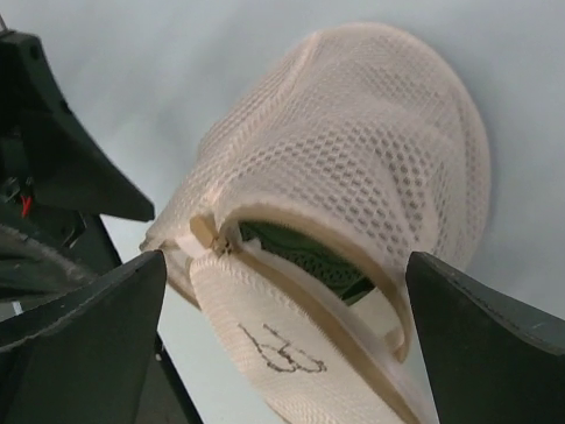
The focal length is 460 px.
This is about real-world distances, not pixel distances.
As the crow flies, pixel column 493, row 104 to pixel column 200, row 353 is 266 mm.
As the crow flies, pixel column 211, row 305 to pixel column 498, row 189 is 181 mm.
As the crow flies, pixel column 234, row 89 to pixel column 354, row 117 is 193 mm.
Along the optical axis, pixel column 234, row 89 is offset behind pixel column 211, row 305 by 175 mm.
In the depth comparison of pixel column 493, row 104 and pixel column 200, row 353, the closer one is pixel column 493, row 104.
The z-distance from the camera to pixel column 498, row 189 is 259 mm.
